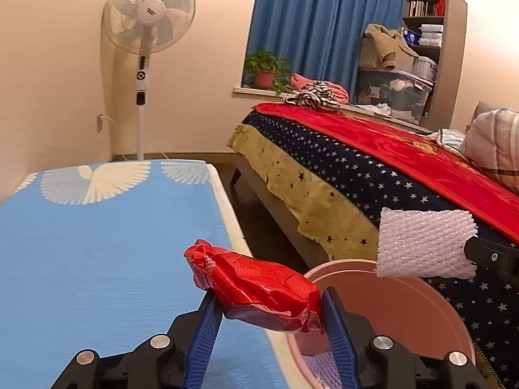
Q: If this photo were mirrored left to right, would the part of the pink bin near <414, 306> end up on the right half?
Options: yes | no
A: no
Q: Taking image rows numbered from the bottom, is the row of the standing fan near <148, 21> minus the row of the crumpled red wrapper near <256, 287> positive or negative?
Options: positive | negative
A: positive
Q: Which way do you tap the crumpled red wrapper near <256, 287>, right or left in this view, to open the gap between it and the standing fan near <148, 21>?
Options: left | right
A: right
Q: Consider two claims. First: the standing fan near <148, 21> is farther from the lens than the crumpled red wrapper near <256, 287>. Second: the crumpled red wrapper near <256, 287> is farther from the lens than the standing fan near <148, 21>. Which one is wrong, the first claim or the second claim?
Options: the second claim | the first claim
A: the second claim
